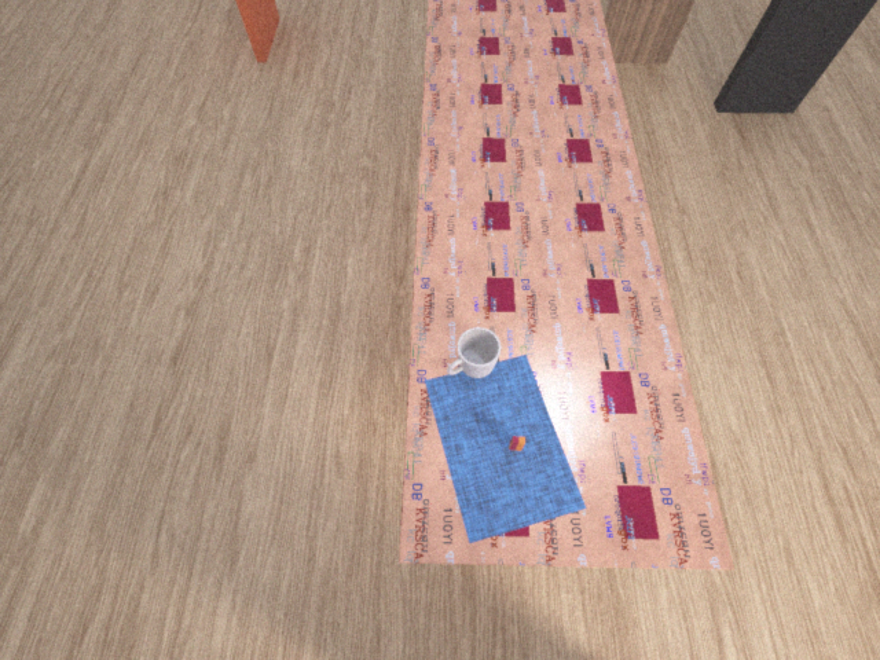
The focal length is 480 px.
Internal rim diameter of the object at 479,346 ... 8.1 cm
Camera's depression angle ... 62 deg
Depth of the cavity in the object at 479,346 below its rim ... 7.2 cm
